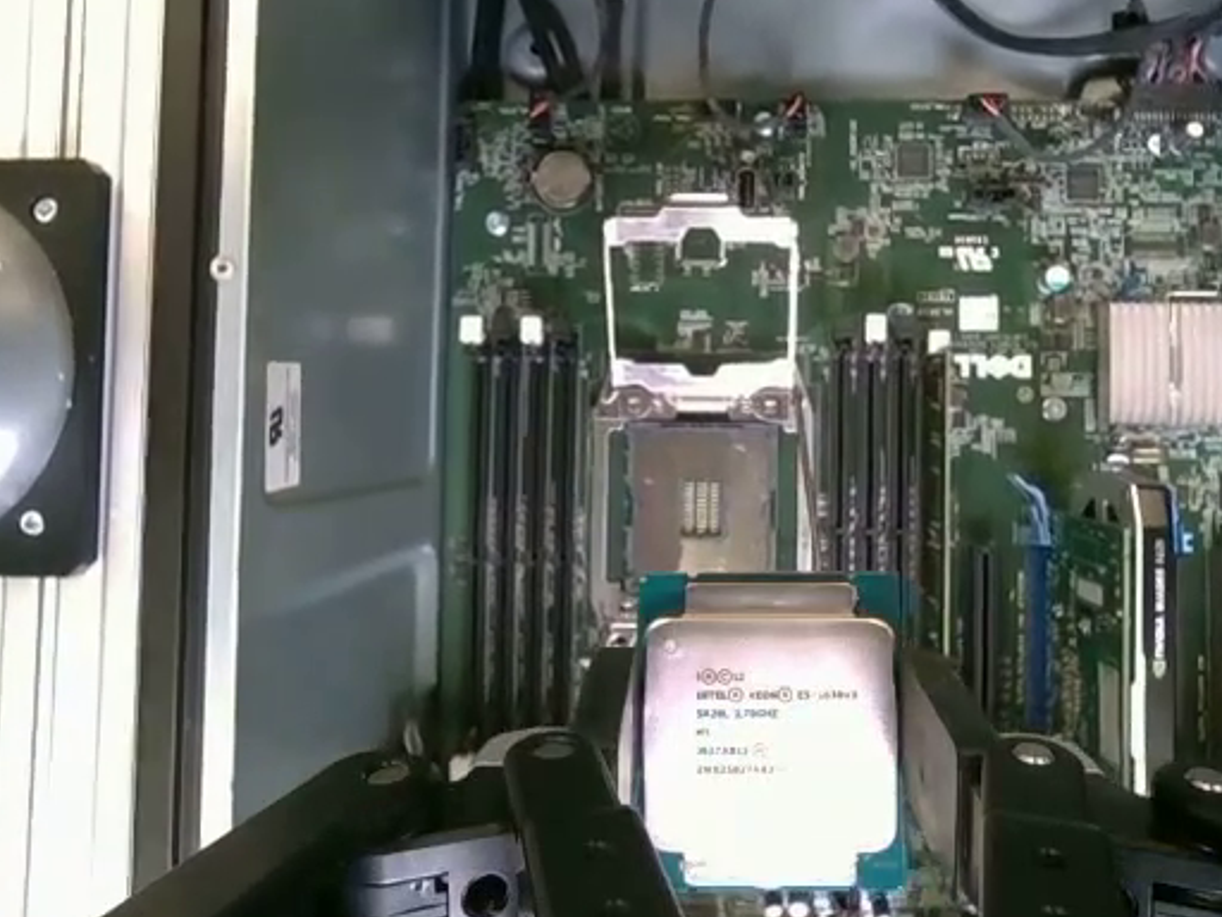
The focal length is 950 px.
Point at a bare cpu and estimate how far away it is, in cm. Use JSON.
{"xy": [769, 724], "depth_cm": 14.9}
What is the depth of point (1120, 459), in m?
0.321
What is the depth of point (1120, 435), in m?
0.321
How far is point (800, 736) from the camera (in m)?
0.149
